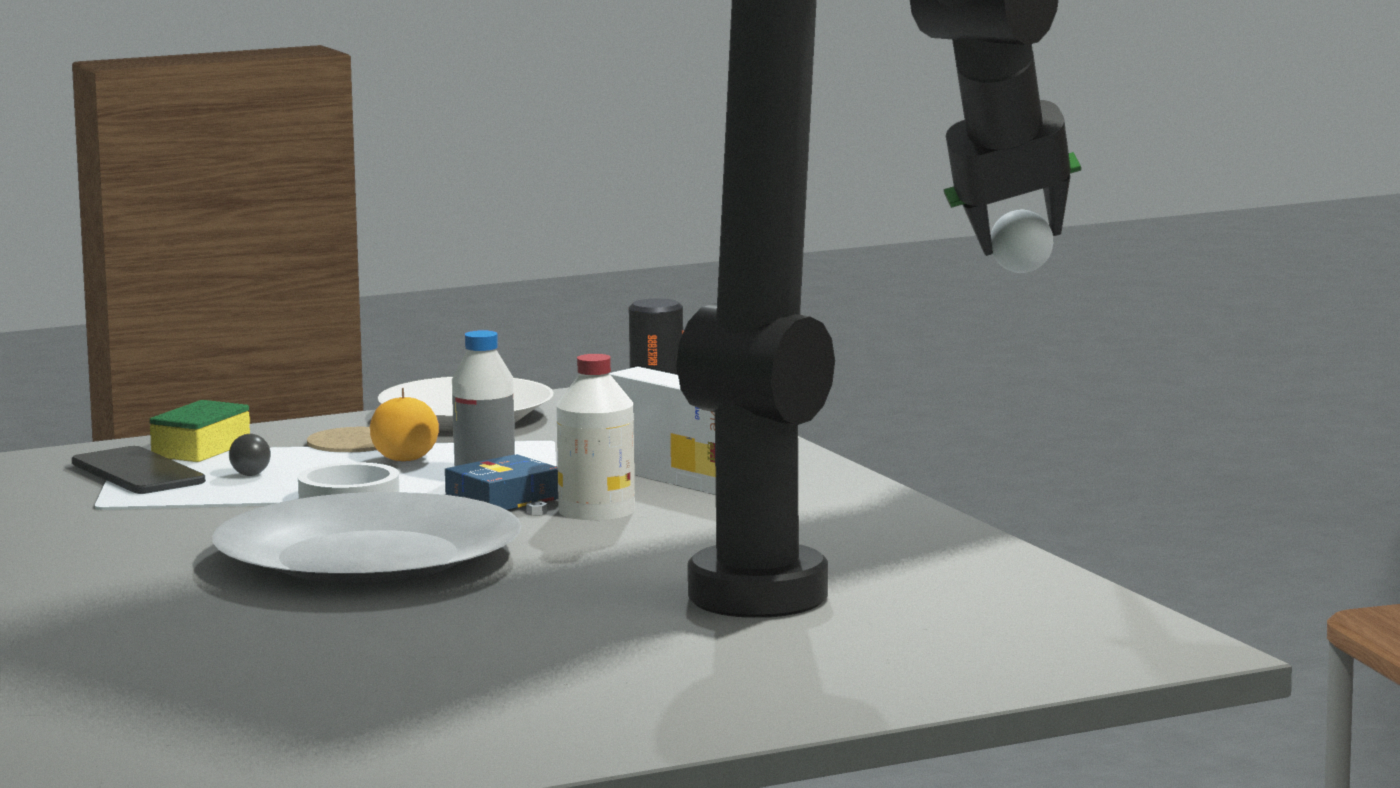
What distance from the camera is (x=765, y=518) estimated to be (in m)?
2.729

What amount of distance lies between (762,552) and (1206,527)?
325.3cm

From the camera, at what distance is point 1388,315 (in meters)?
7.621

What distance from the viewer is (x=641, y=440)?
3.167m

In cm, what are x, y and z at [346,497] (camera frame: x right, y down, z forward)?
(-31.6, 9.3, 302.7)

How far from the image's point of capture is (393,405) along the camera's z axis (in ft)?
10.548

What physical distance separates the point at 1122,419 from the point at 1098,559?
1.023 m

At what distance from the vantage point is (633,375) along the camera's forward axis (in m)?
3.174

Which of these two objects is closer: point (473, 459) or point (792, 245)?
point (792, 245)

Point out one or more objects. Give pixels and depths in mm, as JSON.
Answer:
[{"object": "box", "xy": [504, 481], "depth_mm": 3046}, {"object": "ball", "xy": [249, 454], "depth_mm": 3167}]

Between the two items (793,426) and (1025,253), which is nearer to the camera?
(793,426)

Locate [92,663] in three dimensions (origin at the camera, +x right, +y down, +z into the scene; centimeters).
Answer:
(-47.2, 20.9, 262.9)

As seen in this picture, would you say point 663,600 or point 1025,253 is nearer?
point 663,600

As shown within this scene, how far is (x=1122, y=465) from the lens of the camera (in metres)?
6.313

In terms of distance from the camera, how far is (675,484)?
10.314ft

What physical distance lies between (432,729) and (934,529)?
66.9 cm

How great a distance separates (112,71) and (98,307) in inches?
16.83

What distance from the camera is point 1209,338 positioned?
24.294 ft
